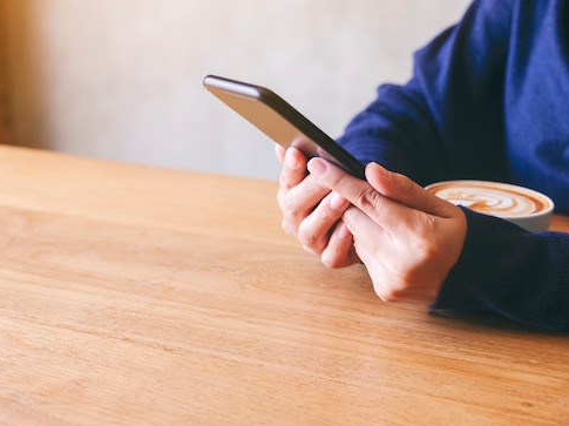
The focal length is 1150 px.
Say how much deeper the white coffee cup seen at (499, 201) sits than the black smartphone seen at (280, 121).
16.4 cm.
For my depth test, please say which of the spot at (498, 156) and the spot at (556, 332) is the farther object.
The spot at (498, 156).
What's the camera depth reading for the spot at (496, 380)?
70.9 cm.
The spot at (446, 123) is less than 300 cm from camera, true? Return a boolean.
True
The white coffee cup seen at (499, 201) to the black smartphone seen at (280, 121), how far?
23.9 cm.
